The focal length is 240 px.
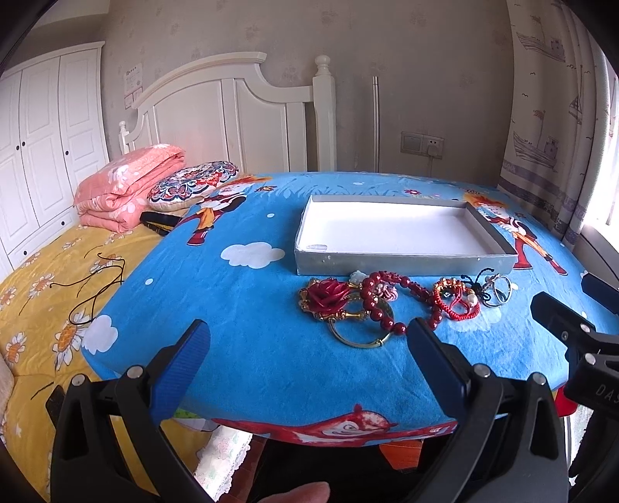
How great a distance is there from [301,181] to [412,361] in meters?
0.467

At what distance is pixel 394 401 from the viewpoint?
0.142 m

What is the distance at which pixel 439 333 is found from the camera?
18.8 centimetres

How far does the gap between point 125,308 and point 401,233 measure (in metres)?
0.391

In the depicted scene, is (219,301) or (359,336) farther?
(219,301)

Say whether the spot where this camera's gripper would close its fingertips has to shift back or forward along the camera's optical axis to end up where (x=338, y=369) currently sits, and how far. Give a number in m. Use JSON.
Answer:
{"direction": "forward", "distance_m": 0.041}

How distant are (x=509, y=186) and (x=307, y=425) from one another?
79.9 centimetres

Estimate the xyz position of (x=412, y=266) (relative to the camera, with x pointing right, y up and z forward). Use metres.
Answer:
(0.116, -0.013, 0.248)

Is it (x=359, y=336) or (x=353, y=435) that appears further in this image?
(x=359, y=336)

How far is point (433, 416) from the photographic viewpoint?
0.412 ft

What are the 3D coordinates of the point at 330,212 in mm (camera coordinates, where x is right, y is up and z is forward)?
(35, 69, 382)

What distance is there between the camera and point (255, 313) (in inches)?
8.83

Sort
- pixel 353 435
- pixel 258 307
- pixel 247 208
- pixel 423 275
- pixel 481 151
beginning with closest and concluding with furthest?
pixel 353 435 < pixel 258 307 < pixel 423 275 < pixel 247 208 < pixel 481 151

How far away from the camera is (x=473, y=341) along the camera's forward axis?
0.173m

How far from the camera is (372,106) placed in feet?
2.353

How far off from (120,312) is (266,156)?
918mm

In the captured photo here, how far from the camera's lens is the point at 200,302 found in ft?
0.781

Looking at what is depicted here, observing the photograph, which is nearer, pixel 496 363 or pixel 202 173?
pixel 496 363

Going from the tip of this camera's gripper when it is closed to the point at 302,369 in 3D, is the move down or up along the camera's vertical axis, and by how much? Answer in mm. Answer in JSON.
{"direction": "down", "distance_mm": 56}

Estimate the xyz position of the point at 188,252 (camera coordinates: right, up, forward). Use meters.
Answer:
(-0.180, 0.003, 0.325)

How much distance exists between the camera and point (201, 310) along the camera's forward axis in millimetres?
228

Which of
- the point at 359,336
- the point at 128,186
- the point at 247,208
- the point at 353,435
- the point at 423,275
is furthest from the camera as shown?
the point at 128,186

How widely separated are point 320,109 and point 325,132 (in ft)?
0.306

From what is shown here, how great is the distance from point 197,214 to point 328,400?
413 millimetres

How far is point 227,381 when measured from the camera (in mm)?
163

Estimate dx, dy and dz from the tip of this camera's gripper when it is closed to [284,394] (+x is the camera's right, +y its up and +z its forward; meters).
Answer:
(-0.018, -0.069, 0.024)

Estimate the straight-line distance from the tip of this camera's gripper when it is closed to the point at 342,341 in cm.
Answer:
7.8
